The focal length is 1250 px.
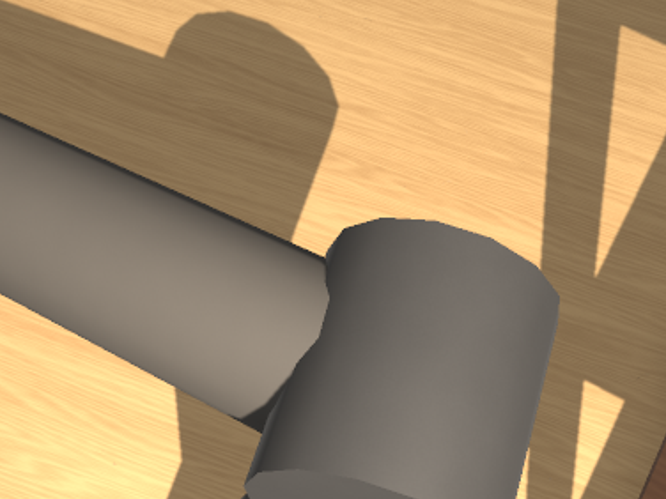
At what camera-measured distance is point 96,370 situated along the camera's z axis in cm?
85.5

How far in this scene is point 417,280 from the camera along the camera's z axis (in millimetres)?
339

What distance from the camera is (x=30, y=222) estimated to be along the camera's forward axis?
388mm

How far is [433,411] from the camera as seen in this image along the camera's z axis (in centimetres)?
32.2

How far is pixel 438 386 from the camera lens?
1.067ft

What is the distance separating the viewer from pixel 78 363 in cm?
85.6

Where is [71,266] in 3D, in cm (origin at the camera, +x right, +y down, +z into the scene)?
(-8.0, 0.5, 37.9)

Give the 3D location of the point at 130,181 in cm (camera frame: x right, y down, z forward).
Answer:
(-6.4, -2.2, 39.4)

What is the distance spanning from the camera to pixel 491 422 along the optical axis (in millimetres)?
329

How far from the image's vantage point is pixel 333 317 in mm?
345

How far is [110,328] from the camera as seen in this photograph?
37.8cm

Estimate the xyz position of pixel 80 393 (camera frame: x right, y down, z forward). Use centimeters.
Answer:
(-17.2, 9.8, 84.6)
